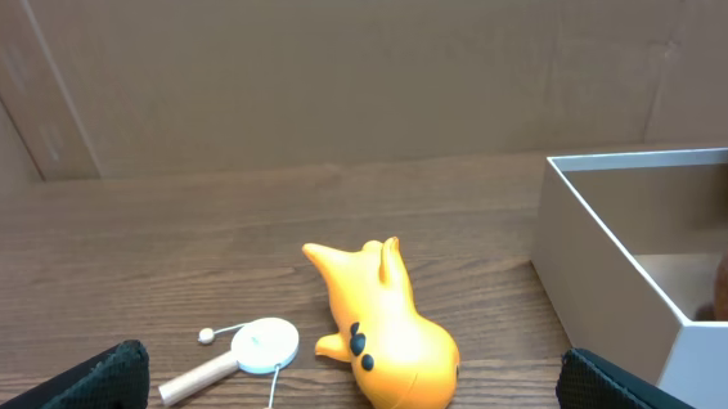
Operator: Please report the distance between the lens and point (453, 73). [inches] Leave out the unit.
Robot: 21.7
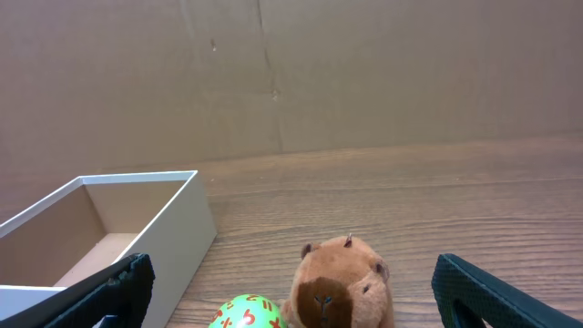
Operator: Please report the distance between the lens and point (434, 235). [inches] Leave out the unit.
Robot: 14.2
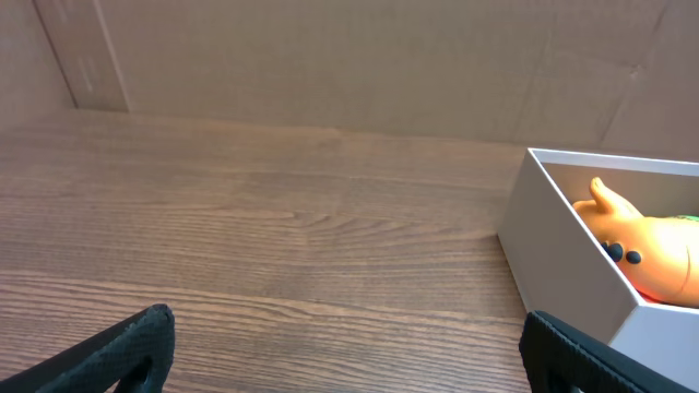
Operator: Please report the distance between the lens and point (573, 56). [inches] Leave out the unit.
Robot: 20.2
